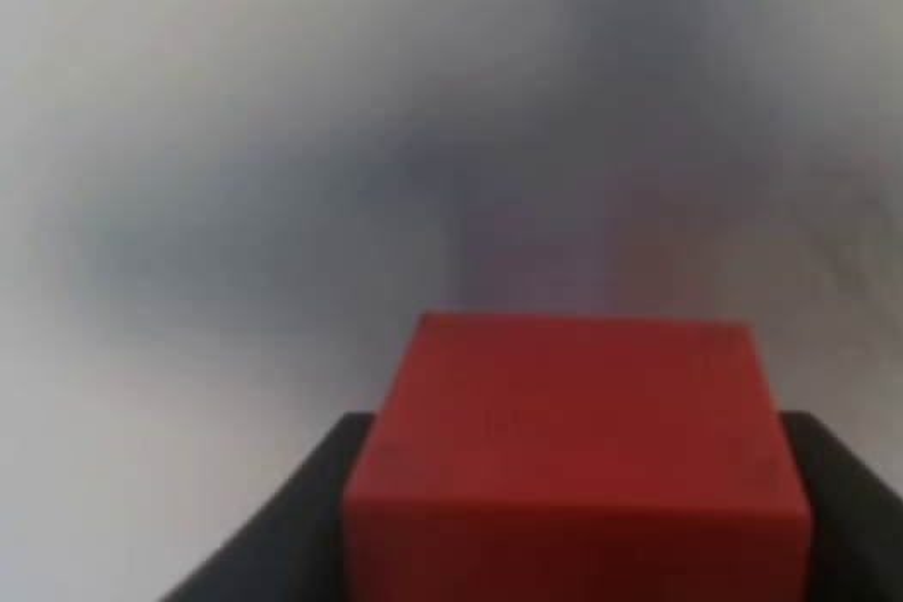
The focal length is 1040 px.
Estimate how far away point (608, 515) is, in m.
0.090
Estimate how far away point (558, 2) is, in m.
0.139
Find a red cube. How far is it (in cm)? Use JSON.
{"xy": [551, 460], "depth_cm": 9.7}
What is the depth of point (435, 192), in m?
0.149
